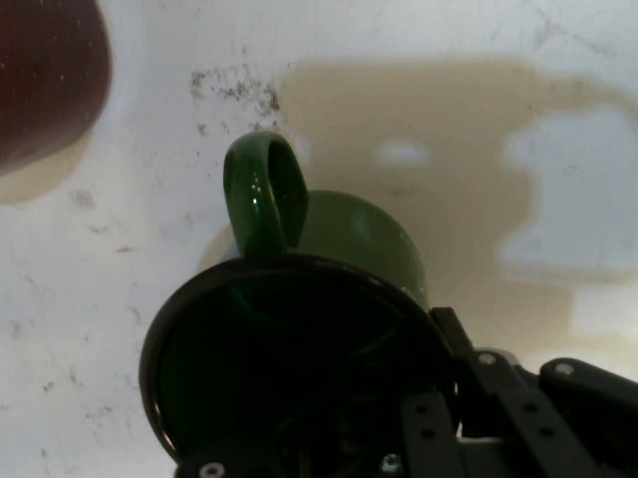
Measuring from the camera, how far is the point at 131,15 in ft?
0.74

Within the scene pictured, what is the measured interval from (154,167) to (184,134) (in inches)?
0.77

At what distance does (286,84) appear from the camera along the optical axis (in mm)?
226

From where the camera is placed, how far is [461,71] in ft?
0.71

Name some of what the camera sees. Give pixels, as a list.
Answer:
- green mug [329, 299]

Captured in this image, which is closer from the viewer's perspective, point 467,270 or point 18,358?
point 467,270

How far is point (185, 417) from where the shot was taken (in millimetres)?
173

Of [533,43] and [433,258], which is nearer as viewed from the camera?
[533,43]

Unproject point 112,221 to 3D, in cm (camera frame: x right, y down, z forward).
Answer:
(-8.7, -0.7, 25.5)

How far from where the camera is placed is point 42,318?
278 mm

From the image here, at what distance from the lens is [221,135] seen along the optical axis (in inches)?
9.28

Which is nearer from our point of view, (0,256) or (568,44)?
(568,44)

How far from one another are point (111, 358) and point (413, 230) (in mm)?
151

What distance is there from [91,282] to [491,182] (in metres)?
0.17

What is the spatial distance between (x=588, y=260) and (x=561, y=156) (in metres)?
0.04

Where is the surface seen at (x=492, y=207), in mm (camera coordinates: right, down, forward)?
(67, -12, 233)

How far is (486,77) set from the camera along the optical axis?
0.22 meters

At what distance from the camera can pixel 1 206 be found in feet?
0.85
